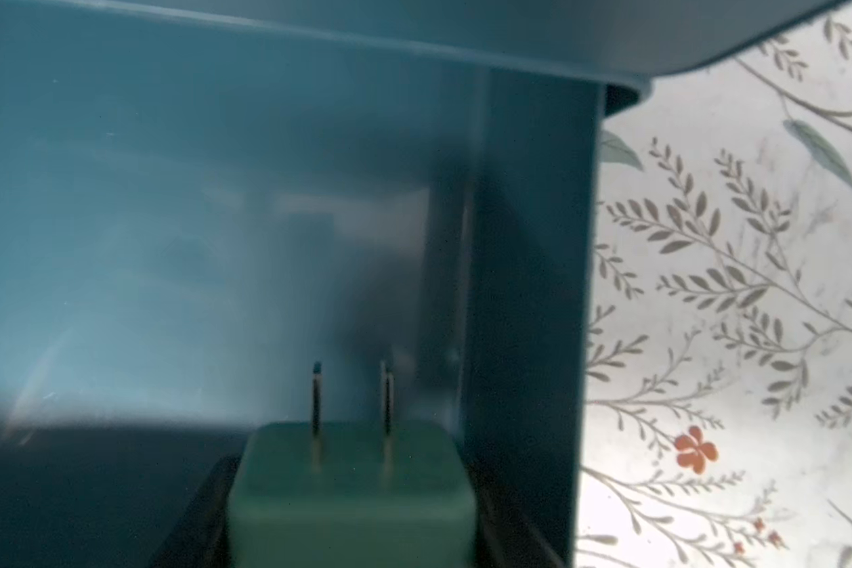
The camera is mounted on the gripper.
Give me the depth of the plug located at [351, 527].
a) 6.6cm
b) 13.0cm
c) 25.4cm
a
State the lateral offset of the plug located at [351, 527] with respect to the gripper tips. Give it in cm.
left: 0.2cm
